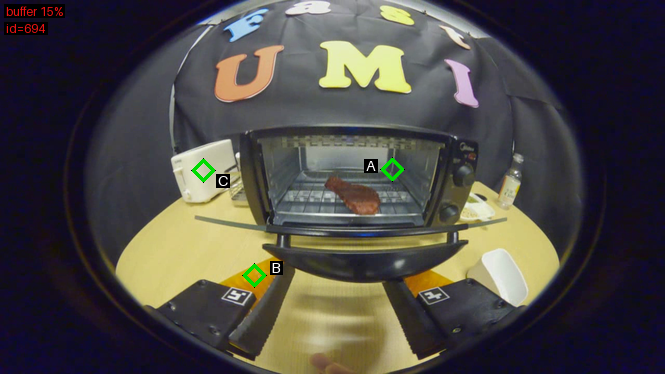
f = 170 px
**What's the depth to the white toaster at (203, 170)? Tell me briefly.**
The depth of the white toaster at (203, 170) is 338 millimetres.

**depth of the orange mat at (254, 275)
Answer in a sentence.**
The camera depth at the orange mat at (254, 275) is 93 millimetres.

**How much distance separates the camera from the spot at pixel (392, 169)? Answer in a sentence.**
The z-distance from the camera to the spot at pixel (392, 169) is 424 millimetres.

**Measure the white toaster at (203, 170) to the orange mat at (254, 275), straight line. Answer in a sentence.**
The Euclidean distance from the white toaster at (203, 170) to the orange mat at (254, 275) measures 411 millimetres.

